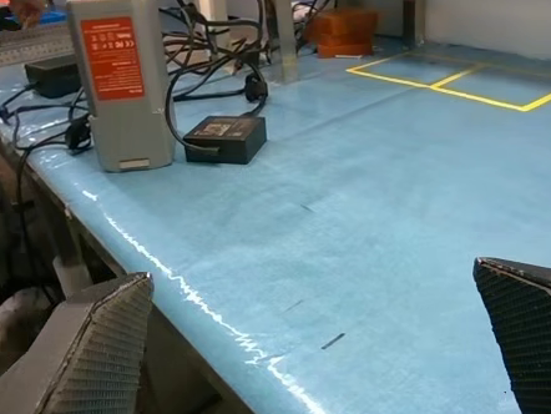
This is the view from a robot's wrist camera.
Comparing how far the grey box at (120,76) and the surface at (394,405) are from the camera, the nearer is the surface at (394,405).
The surface at (379,356) and the grey box at (120,76) are 40.1 cm apart.
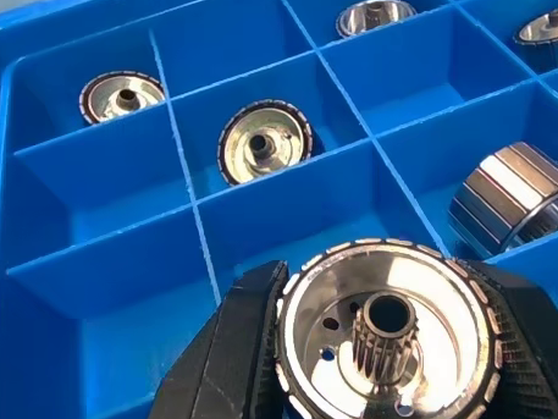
Comparing how far the surface at (401,299) and the surface at (9,175) are from the camera, the nearer is the surface at (401,299).
The surface at (529,353) and the surface at (445,260) are 2.2 cm apart.
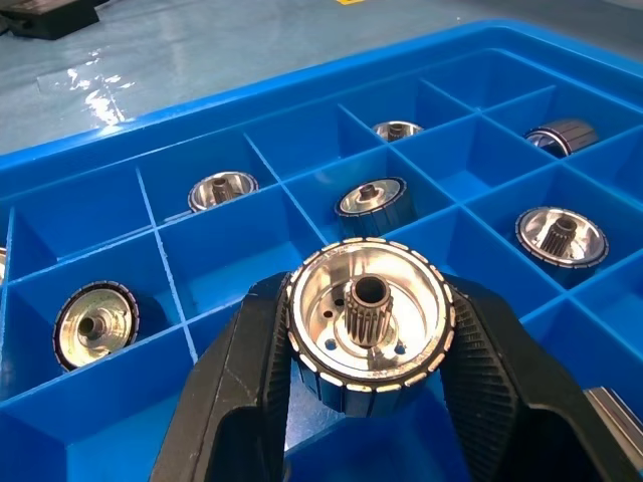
Comparing how far the metal roller at (367,321) and the surface at (555,98) are from the camera, the nearer is the metal roller at (367,321).
The metal roller at (367,321) and the surface at (555,98) are 19.3 cm apart.
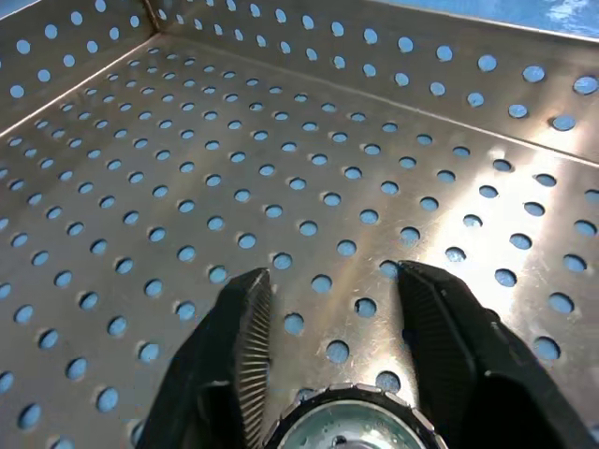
Comparing how far the surface at (64,202) and the metal roller at (342,424) are from the camera, the nearer is the metal roller at (342,424).
The metal roller at (342,424) and the surface at (271,69) are 18.1 cm apart.
